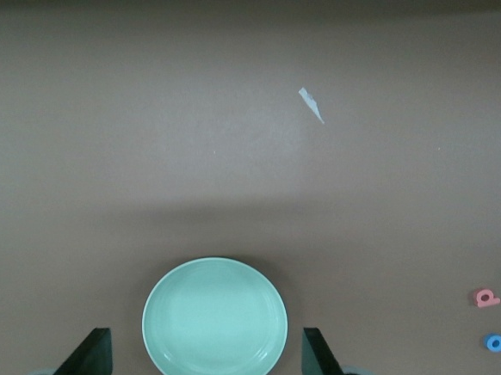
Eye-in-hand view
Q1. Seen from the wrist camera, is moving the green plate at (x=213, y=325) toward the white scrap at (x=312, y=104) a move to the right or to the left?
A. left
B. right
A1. B

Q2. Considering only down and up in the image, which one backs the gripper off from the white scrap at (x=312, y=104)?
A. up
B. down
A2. B

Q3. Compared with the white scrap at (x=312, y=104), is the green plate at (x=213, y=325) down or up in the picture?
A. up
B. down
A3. B

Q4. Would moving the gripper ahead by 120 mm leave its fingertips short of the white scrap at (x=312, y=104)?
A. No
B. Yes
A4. B

